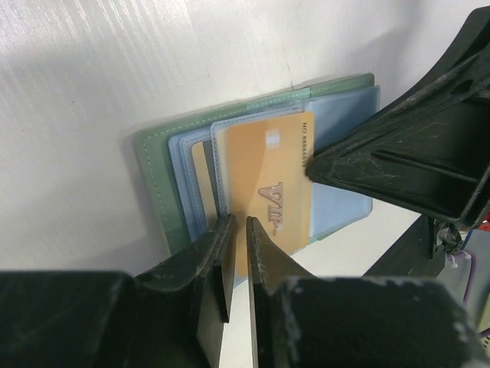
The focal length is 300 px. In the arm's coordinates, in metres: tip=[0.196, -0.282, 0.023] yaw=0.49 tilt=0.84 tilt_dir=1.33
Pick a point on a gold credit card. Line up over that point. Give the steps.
Gold credit card: at (268, 180)
Going straight down, the gripper lands at: (233, 216)
Error right in the image ≈ 0.020 m
Error up in the image ≈ 0.016 m
Image right, in the arm's axes = (cos(yaw), sin(yaw)) = (cos(0.49), sin(0.49)) = (0.882, 0.471)
Image up, in the arm's axes = (-sin(yaw), cos(yaw)) = (-0.471, 0.882)
Move = error right × image right + error up × image up = 0.020 × (0.882, 0.471) + 0.016 × (-0.471, 0.882) = (0.010, 0.024) m
Target = tip + move = (0.196, -0.282) + (0.010, 0.024) = (0.206, -0.258) m
Distance to move = √(0.010² + 0.024²) = 0.026 m
Lined up before the move (within 0.02 m)? 0.026 ≥ 0.02, so no
